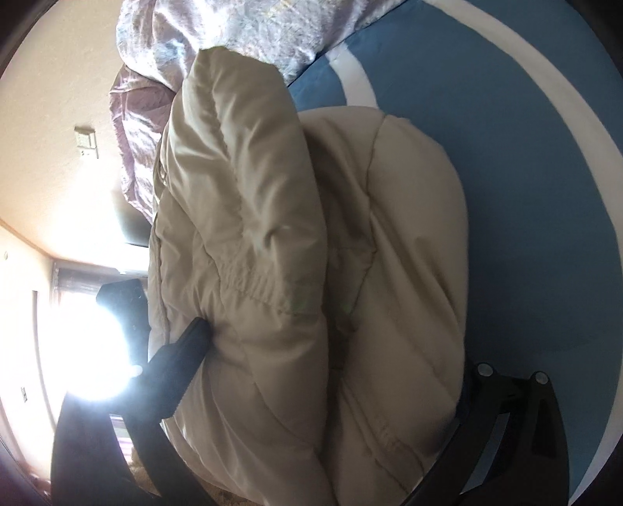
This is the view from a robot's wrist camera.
Operator: If you measured from the camera, how much farther would the point at (133, 257) be than the point at (472, 149), in mm?
Robot: 2154 millimetres
Operator: What's farther from the viewpoint: the point at (326, 58) or the point at (502, 253)?
Robot: the point at (326, 58)
Operator: What depth would a depth sensor at the camera report for the point at (141, 176), in mm?
Robot: 499 millimetres
Operator: Is the camera more than 280 millimetres away from the point at (359, 85)?
Robot: no
Operator: Please tell me the depth of the point at (500, 245) as seen from the camera. Answer in mm.
Robot: 79 millimetres
